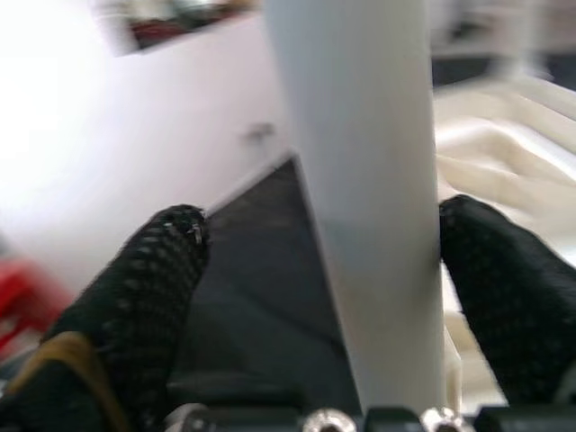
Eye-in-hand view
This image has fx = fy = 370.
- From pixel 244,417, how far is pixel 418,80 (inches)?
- The distance separating pixel 244,417 and pixel 418,80 is roughly 2.6 inches.
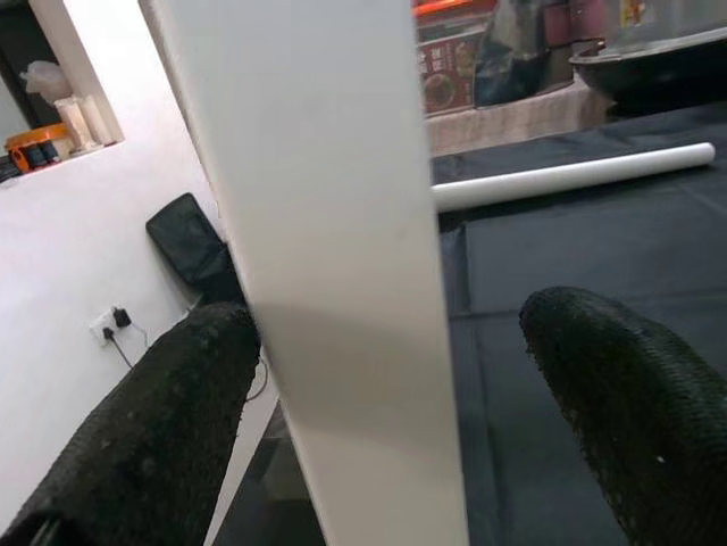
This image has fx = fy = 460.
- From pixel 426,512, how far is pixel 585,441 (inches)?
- The distance separating pixel 426,512 and pixel 585,441 is roughly 2.3 inches.
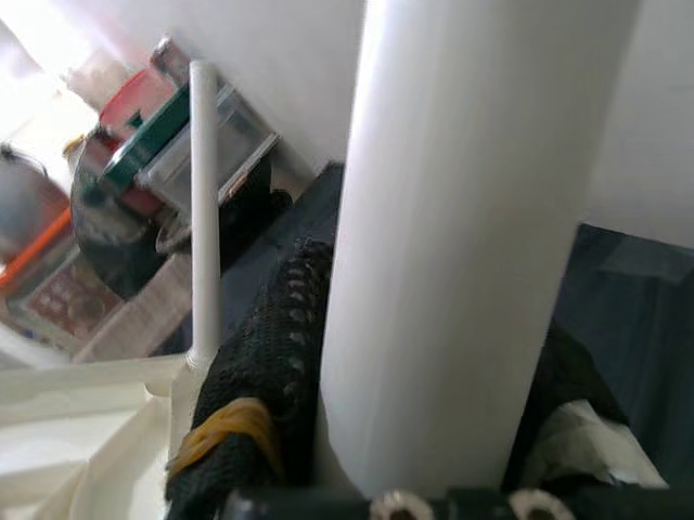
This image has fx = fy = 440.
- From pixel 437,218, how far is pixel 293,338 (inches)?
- The distance separating pixel 437,218 and pixel 293,338 is roughly 1.1 inches.
